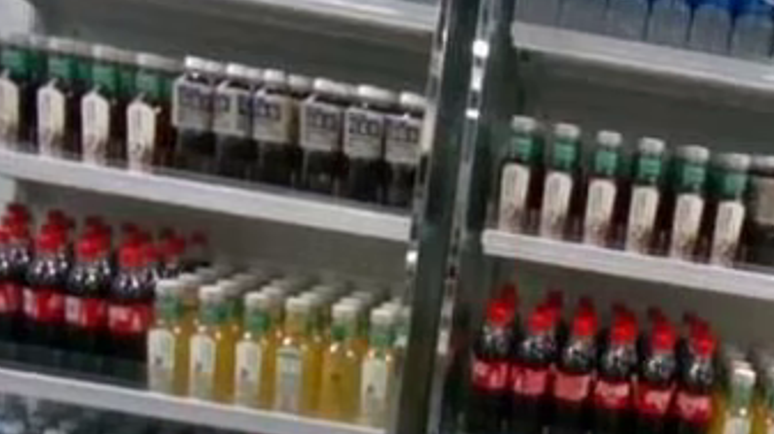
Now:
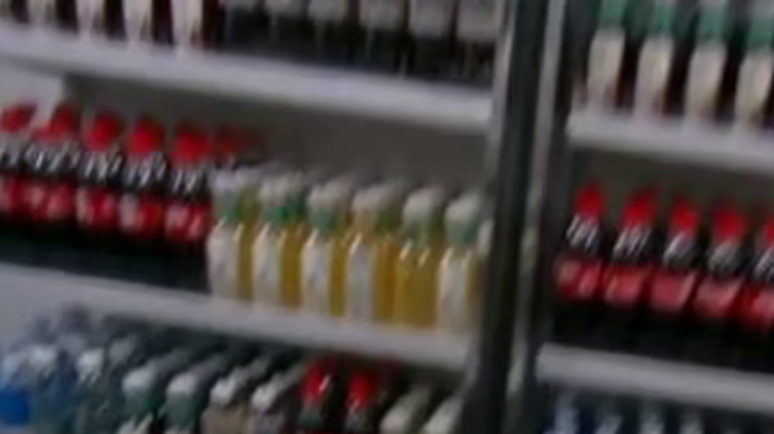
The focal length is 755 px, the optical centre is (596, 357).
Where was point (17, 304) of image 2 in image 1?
out of view
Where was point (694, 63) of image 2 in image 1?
[591, 193]
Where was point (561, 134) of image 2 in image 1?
[475, 250]
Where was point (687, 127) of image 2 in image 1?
[586, 246]
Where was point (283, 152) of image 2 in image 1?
[223, 258]
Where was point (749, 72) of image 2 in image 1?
[639, 202]
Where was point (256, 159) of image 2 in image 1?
[197, 263]
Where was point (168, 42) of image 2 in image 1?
[122, 159]
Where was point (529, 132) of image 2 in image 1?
[444, 249]
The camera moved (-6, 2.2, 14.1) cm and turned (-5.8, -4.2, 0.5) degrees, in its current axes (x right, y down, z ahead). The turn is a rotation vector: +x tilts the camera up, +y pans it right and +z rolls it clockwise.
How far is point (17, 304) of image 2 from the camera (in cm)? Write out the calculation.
In image 1: out of view, so can't triangulate
Estimated depth ≈ 138.7 cm
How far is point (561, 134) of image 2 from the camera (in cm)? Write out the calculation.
In image 1: (475, 250)
Lens distortion: small
Corrected for the turn = (475, 250) rotated by (5.8, 4.2, -0.5) degrees = (528, 173)
Parallax in y = 173 - 134 = 39 px
Pixels from centre = 173 - 357 = -184 px
Depth = (focal length · move down - pixels from centre · move ahead) / parallax = (755 · 2.2 - (-184) · 14.1) / 39 = (1661 - (-2594.4)) / 39 = 4255.4 / 39 = 109.1 cm
